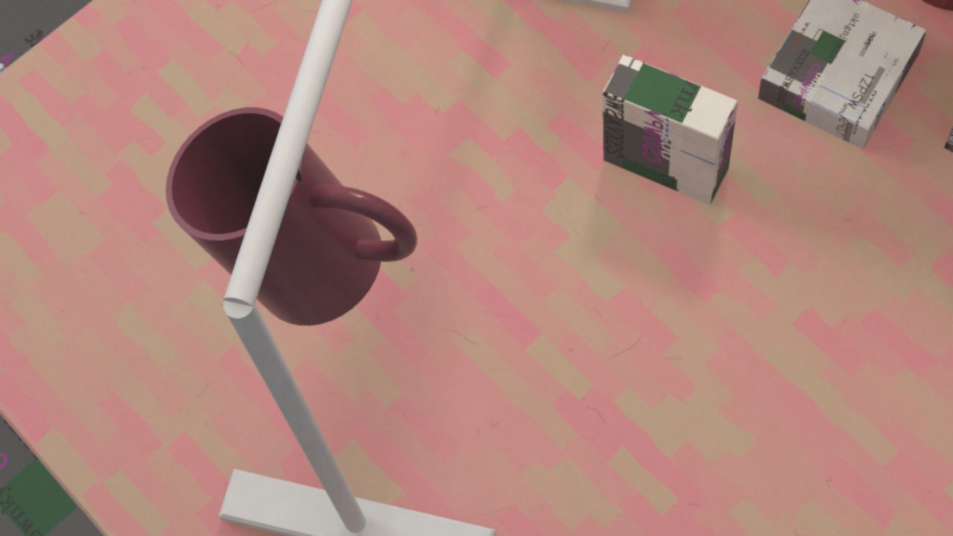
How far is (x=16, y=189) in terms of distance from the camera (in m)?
1.14

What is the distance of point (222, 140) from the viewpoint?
79.2 cm

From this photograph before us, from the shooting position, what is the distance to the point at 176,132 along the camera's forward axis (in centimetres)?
114.3

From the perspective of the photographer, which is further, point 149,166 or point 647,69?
point 149,166

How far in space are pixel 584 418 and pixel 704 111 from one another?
0.640ft

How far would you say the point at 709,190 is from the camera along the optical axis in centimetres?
107.6

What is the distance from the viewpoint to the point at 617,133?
1.07 meters

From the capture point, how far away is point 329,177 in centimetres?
78.5

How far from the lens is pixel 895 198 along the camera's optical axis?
108.8cm

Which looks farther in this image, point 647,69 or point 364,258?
point 647,69

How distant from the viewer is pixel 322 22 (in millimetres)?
743

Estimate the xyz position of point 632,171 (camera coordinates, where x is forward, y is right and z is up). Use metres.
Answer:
(1.106, 0.098, 0.061)

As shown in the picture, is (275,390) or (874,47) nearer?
(275,390)

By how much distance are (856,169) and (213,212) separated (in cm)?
46.3

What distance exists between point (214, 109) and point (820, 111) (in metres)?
0.39

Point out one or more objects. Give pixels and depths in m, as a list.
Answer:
- mug (313,228): 0.771 m

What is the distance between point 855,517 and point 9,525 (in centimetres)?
124.4

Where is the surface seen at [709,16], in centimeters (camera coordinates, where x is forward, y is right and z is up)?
(114.7, 15.2, 16.4)
